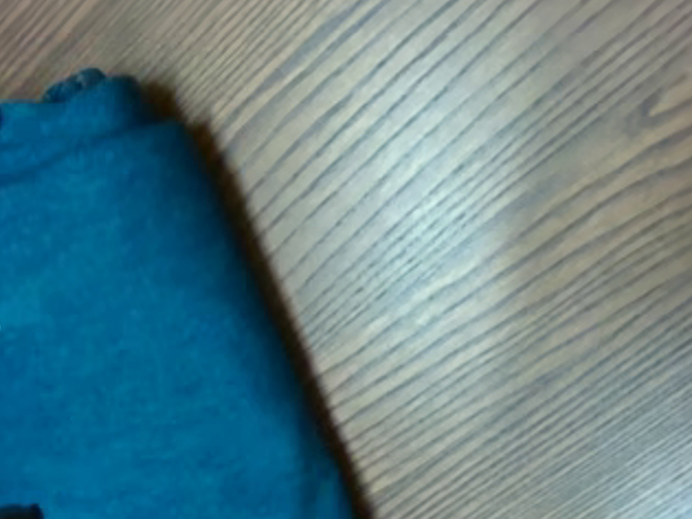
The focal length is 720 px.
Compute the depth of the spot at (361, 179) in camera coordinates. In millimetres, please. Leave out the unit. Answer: 337
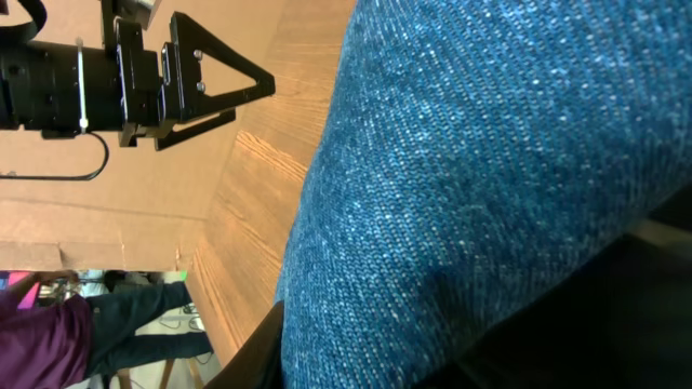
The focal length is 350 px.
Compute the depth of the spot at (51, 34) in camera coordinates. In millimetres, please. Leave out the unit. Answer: 621
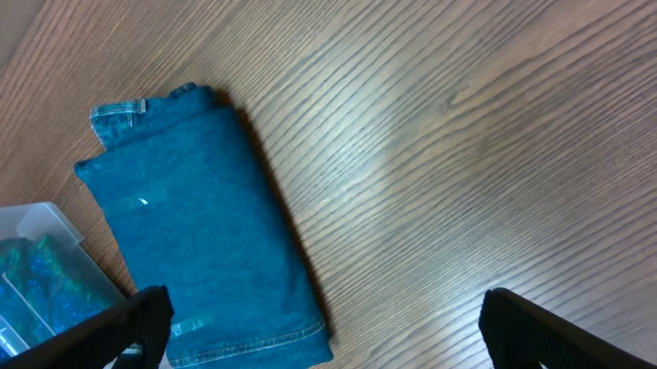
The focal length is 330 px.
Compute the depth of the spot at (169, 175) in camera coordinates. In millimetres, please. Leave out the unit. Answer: 310
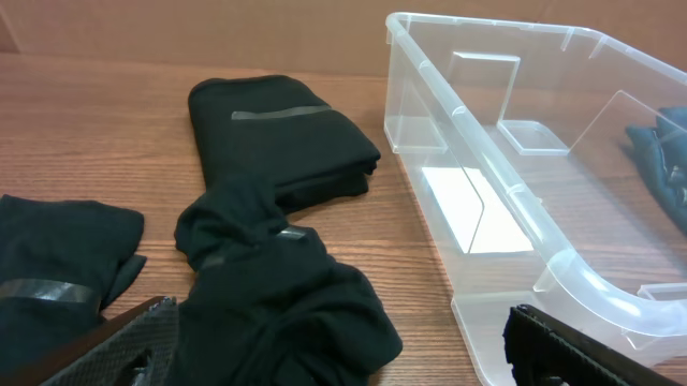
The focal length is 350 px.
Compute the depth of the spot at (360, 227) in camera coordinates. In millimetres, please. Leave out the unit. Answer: 326
